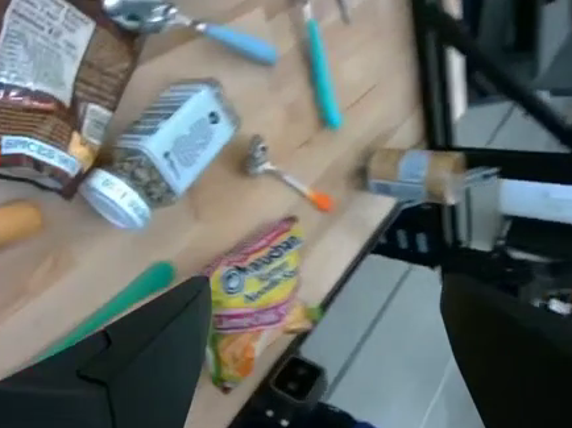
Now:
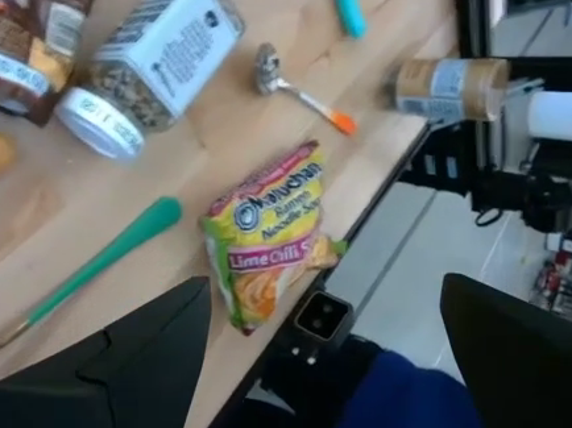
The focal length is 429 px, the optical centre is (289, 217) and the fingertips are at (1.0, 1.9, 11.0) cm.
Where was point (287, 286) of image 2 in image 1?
[265, 347]
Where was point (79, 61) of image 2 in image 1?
[104, 147]
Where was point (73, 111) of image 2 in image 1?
[96, 188]
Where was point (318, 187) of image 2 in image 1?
[297, 258]
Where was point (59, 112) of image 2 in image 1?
[84, 189]
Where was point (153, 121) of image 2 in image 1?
[159, 198]
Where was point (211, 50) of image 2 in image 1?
[212, 142]
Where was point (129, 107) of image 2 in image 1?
[141, 186]
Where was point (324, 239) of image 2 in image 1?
[301, 304]
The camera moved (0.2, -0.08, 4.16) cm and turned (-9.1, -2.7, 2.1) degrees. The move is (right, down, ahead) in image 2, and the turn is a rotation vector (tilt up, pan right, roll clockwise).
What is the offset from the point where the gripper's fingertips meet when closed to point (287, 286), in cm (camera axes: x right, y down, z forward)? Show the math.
Same point in image 1: (265, 347)
Lens distortion: small, but the point shifts too little to triangulate reliably
Depth ~ 32.1 cm
Right of the camera = (x - centre x) * depth / focal length = (287 - 289) * 32.1 / 429 = -0.1 cm
Down from the camera = (y - centre y) * depth / focal length = (286 - 217) * 32.1 / 429 = 5.2 cm
From the fingertips = (right, down, depth) - fingertips = (-0.1, 5.2, 32.1) - (1.0, 1.9, 11.0) = (-1.1, 3.3, 21.1) cm
If I closed now, would that point be between the fingertips? no
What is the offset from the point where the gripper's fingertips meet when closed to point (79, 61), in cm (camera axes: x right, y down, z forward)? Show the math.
Same point in image 1: (104, 147)
Lens distortion: small
Corrected for the turn = (104, 147) rotated by (9.1, 2.7, -2.1) degrees = (117, 83)
Parallax in x = 117 - 79 = 38 px
Pixels from centre = 117 - 289 = -172 px
Depth = (focal length * move right - pixels from centre * move ahead) / parallax = (429 * 0.2 - (-172) * 4.16) / 38 = (85.8 - (-715.52)) / 38 = 801.32 / 38 = 21.1 cm
Right of the camera ~ -10.5 cm
Down from the camera ~ -7.8 cm
From the fingertips = (right, down, depth) - fingertips = (-10.5, -7.8, 21.1) - (1.0, 1.9, 11.0) = (-11.5, -9.7, 10.1) cm
If I closed now, would that point be between the fingertips? no
